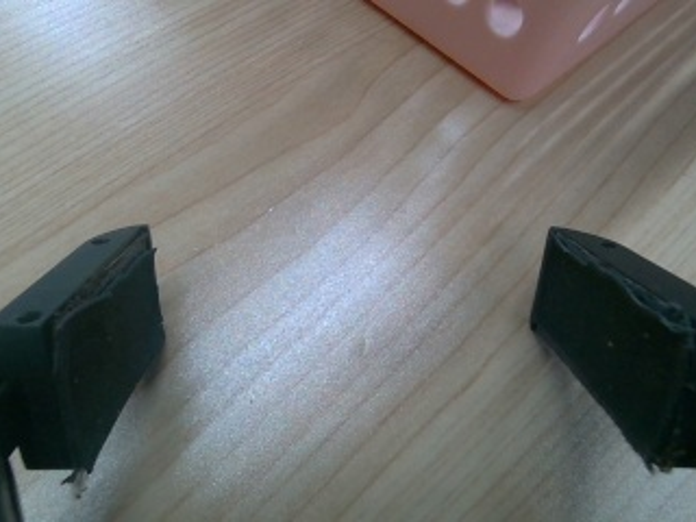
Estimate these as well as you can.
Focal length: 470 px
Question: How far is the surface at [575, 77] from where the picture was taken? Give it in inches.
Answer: 5.7 in.

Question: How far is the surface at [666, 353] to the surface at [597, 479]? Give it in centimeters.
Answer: 4.6 cm.

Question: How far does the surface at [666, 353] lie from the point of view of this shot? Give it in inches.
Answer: 2.7 in.

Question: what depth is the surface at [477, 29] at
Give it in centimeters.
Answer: 12.7 cm.

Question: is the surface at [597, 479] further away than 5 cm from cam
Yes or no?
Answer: Yes.

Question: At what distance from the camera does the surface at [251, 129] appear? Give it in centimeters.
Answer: 12.7 cm.

